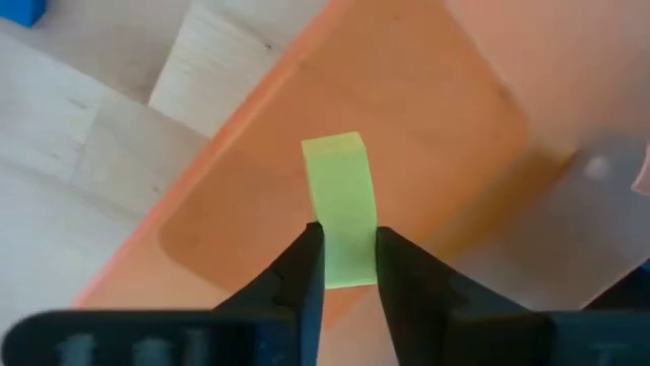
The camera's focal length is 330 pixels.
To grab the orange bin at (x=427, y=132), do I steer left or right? Right.
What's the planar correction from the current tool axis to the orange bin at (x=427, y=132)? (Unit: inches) Right 1.5 in and up 0.9 in.
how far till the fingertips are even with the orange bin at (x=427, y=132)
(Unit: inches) Around 2.4 in.
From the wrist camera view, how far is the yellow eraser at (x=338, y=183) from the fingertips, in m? Around 0.021 m.
